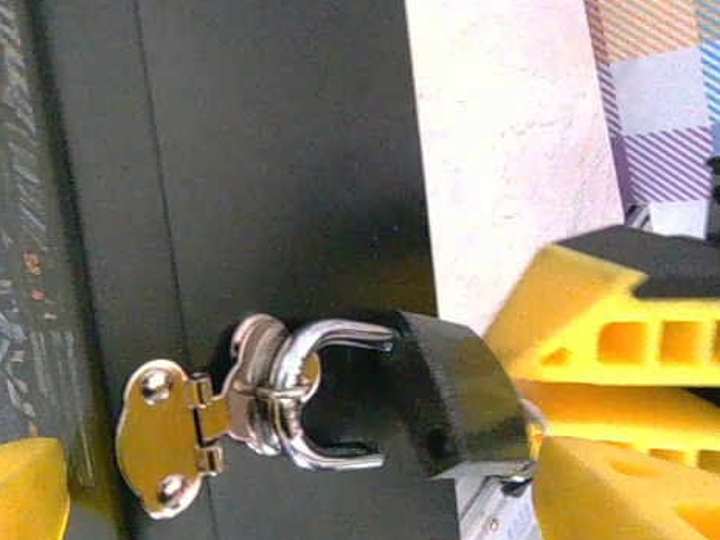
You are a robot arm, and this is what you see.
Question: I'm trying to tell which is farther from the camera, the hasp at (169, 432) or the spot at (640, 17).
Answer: The spot at (640, 17)

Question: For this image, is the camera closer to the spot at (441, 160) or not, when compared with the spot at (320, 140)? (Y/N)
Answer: N

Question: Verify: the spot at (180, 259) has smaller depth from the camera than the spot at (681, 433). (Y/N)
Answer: Y

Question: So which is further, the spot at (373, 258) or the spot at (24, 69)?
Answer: The spot at (373, 258)

